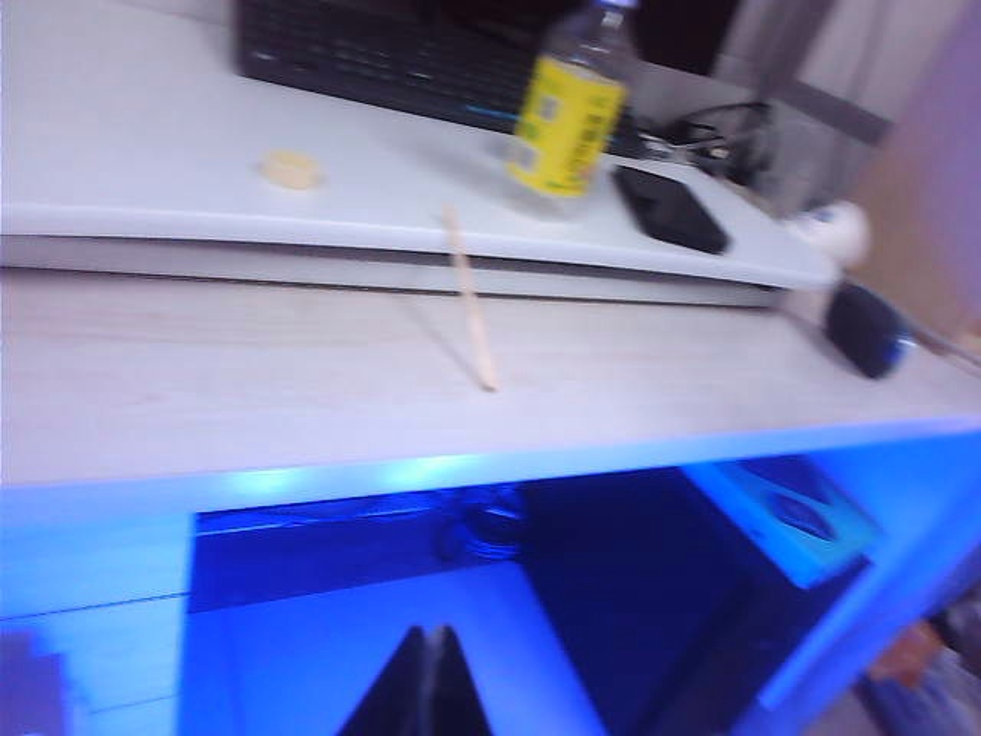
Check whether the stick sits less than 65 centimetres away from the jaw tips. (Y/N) Y
